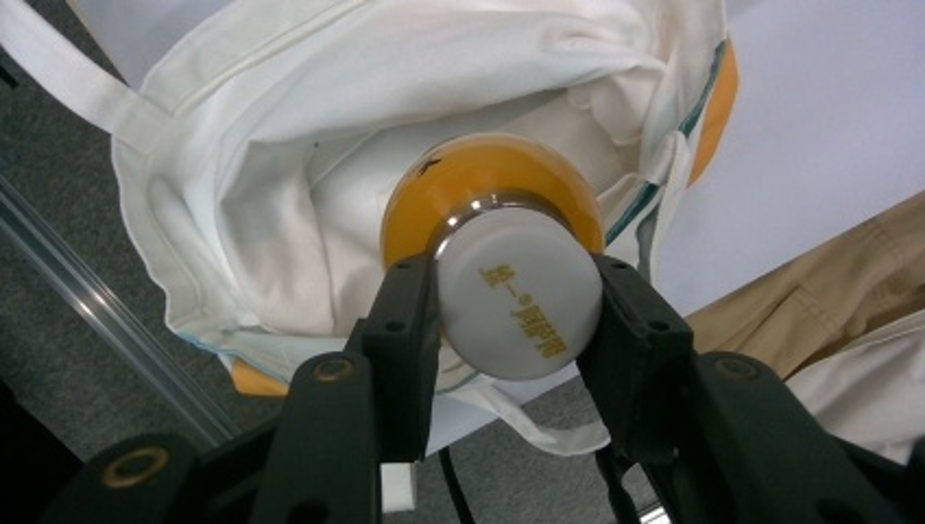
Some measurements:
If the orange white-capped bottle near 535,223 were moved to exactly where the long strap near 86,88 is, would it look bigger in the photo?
no
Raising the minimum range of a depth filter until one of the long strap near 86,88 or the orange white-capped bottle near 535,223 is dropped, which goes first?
the orange white-capped bottle
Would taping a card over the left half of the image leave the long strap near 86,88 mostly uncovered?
no
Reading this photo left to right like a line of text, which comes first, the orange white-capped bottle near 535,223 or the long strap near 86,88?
the long strap
